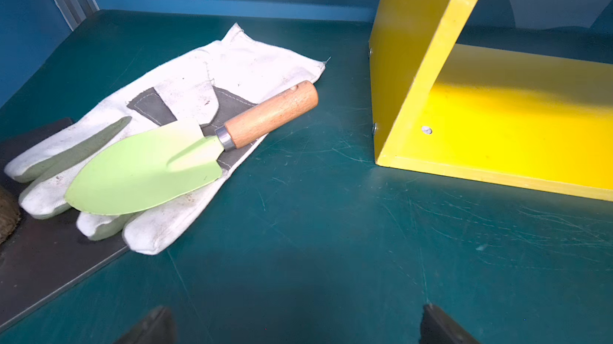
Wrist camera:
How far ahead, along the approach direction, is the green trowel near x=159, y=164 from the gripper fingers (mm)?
around 104 mm
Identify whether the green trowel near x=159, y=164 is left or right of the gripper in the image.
left
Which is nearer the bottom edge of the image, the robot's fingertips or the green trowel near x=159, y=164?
the robot's fingertips
